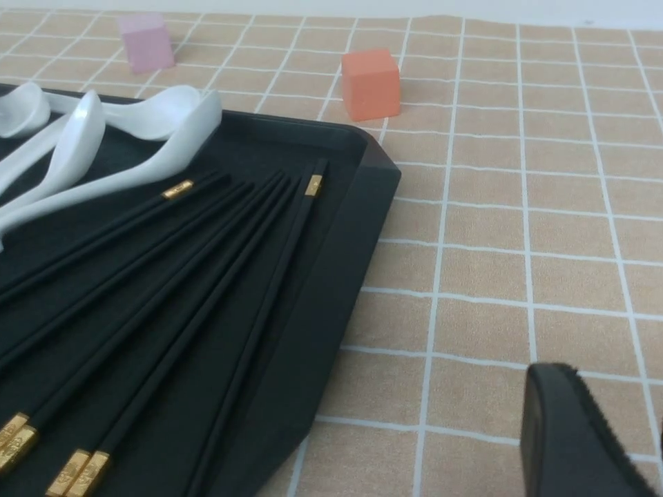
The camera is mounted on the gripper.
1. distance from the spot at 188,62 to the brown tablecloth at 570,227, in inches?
14.6
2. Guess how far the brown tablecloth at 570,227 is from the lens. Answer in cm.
37.3
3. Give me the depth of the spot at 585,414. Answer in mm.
86
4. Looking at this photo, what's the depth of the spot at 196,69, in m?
0.561
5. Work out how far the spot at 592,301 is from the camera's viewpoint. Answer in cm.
32.6
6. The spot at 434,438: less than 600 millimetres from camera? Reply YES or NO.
YES.
